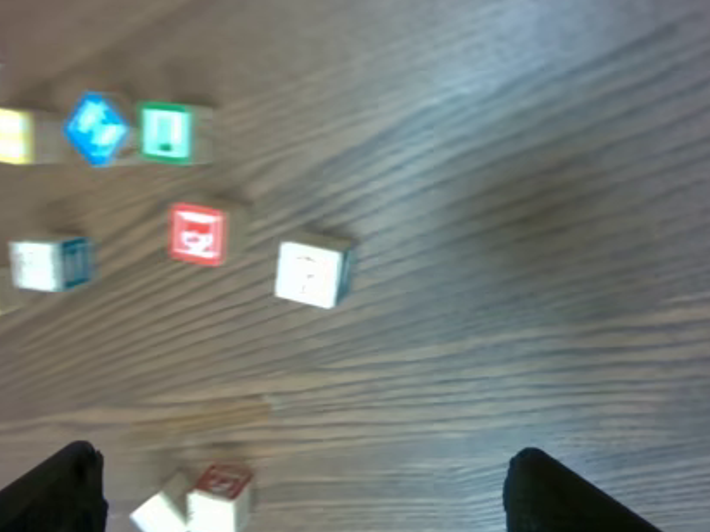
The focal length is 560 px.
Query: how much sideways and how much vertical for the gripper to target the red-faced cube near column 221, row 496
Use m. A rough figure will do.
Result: left by 0.06 and down by 0.19
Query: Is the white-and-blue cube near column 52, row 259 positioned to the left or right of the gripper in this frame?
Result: left
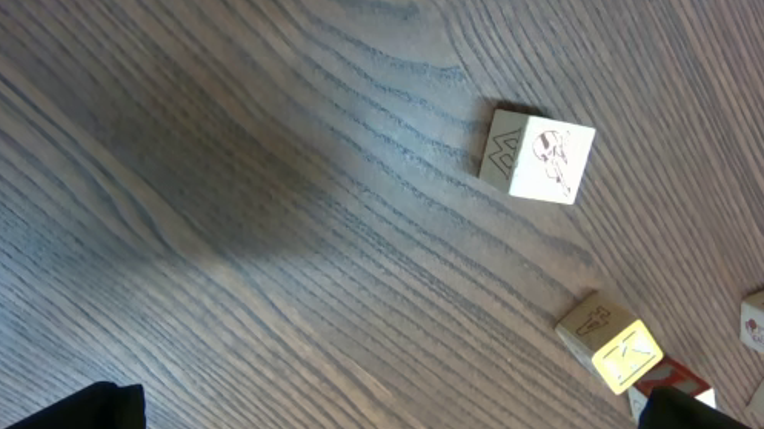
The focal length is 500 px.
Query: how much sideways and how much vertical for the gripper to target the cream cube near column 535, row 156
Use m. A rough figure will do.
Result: right by 0.06 and up by 0.02
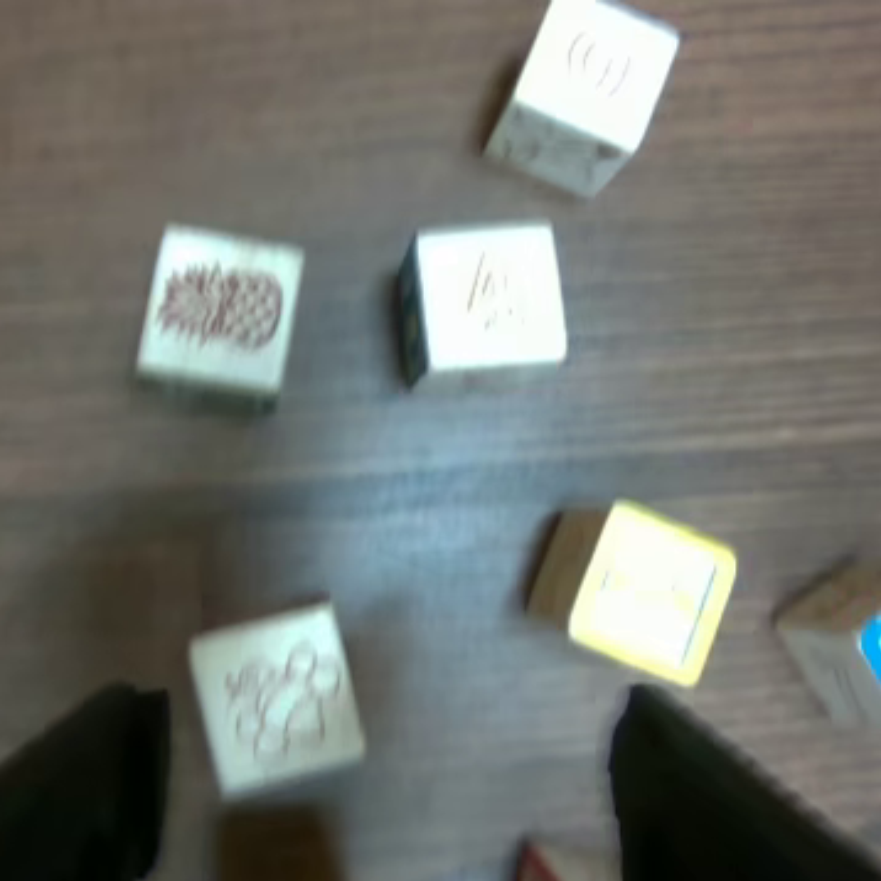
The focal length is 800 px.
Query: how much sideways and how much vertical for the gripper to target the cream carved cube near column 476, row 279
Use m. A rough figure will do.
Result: right by 0.02 and up by 0.03
